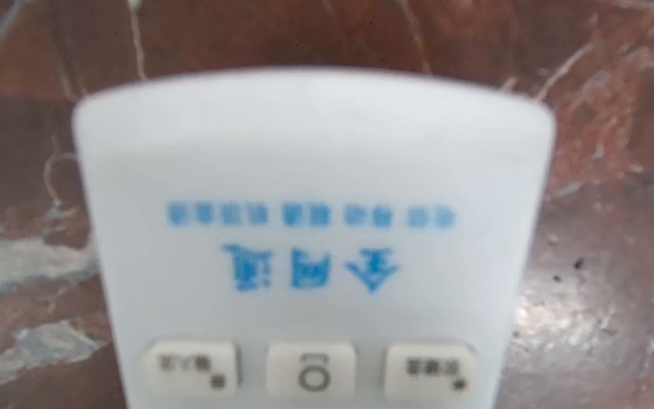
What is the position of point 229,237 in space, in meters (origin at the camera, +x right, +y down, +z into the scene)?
(-0.010, 0.003, 0.048)

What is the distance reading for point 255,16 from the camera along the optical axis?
65mm

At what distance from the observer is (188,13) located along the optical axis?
0.064 meters

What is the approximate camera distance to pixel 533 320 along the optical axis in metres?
0.079

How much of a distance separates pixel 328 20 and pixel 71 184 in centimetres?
4.4

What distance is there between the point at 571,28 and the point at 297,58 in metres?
0.037

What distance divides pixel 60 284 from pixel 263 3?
2.05 inches

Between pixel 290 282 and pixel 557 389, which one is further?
pixel 557 389

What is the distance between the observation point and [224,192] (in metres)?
0.047

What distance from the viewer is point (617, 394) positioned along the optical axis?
0.084 metres

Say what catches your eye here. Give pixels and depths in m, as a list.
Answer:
- keypad remote (309,290): 0.049 m

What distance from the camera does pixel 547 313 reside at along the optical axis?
7.9cm

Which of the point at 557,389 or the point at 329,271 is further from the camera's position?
the point at 557,389

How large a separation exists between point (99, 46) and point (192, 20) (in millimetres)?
13

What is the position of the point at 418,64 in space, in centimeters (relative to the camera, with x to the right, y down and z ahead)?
(1.3, -1.8, 6.8)

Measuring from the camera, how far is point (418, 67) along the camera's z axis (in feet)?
0.222

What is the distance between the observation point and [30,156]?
0.223 feet
